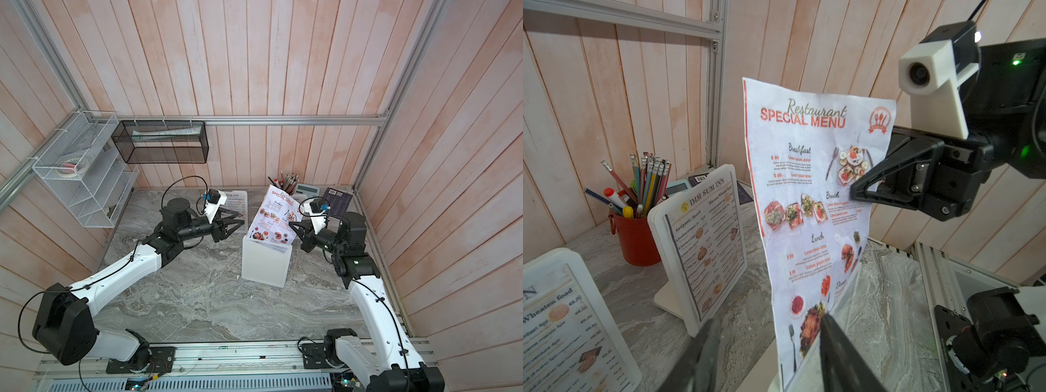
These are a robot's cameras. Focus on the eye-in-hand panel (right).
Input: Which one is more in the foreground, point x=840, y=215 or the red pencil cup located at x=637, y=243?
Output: point x=840, y=215
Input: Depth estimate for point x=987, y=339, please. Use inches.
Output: 14.0 in
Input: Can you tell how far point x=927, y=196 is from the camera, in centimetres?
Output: 22.6 cm
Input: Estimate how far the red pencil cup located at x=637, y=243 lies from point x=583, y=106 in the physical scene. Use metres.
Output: 0.261 m
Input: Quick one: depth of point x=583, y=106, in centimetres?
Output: 38.3 cm
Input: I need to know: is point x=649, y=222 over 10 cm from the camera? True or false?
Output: true
